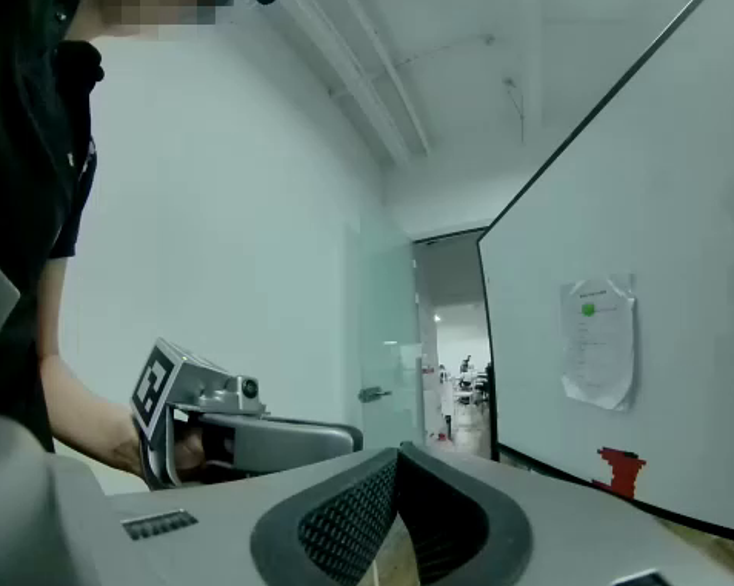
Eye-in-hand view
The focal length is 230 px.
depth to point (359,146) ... 230 centimeters
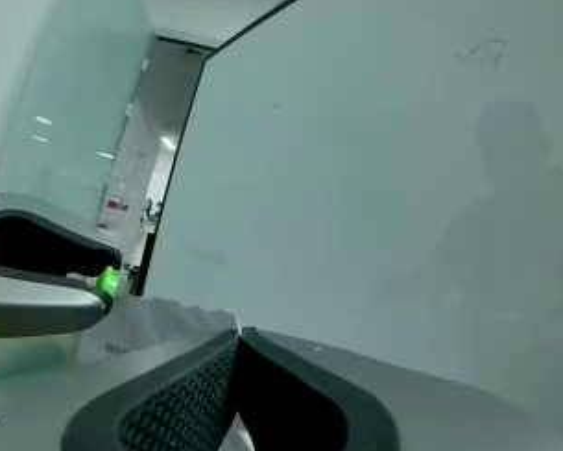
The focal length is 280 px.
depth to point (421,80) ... 27 centimeters
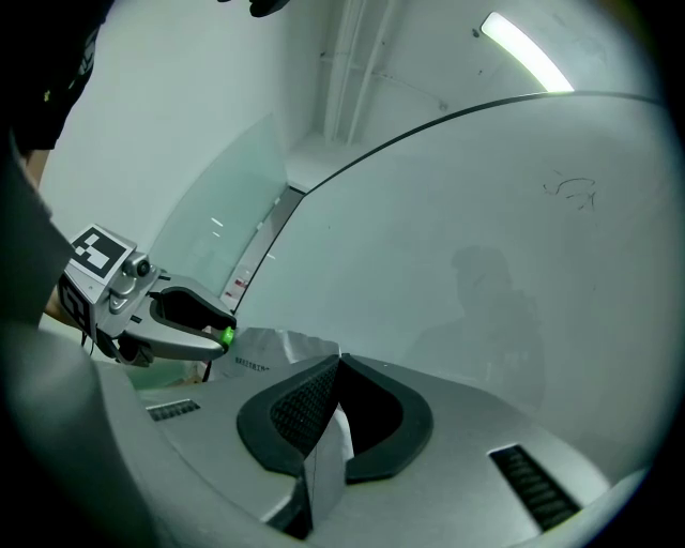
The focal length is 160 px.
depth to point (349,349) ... 13 centimeters
